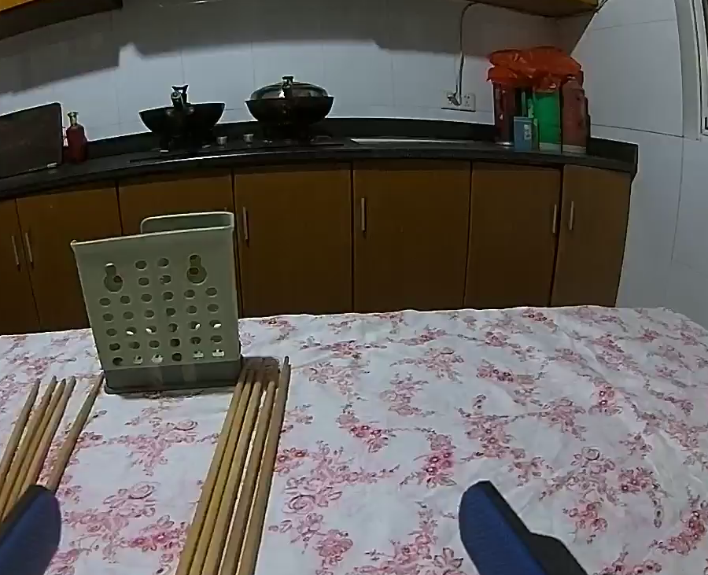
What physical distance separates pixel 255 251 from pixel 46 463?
1.286 m

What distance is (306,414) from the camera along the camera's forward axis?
0.371 meters

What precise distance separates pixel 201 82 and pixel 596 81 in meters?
1.713

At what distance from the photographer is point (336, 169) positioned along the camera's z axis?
1509 millimetres

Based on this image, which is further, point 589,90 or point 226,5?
point 589,90

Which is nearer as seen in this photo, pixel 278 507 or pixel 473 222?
pixel 278 507

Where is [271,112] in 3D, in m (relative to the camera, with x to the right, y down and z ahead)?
(-0.272, -0.632, 1.633)

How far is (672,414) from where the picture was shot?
0.373 meters

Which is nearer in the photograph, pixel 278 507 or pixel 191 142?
pixel 278 507

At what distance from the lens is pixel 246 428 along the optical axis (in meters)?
0.339

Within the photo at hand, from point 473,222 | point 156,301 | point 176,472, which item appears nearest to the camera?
point 176,472

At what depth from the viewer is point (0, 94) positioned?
163.6cm

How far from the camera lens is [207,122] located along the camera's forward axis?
1.591 meters

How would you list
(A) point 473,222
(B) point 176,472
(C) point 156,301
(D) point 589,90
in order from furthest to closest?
(D) point 589,90, (A) point 473,222, (C) point 156,301, (B) point 176,472

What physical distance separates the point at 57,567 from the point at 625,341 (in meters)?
0.608

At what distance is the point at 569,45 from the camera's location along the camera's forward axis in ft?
6.393

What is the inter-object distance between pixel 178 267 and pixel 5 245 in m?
1.440

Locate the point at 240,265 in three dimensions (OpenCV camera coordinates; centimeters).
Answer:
(-36.9, -7.5, 155.5)

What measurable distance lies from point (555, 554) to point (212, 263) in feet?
1.094

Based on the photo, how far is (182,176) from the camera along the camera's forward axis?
55.89 inches

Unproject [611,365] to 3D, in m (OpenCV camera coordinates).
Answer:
(0.286, 0.073, 0.471)

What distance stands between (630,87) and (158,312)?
201.2cm

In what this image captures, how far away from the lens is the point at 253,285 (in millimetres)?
1578
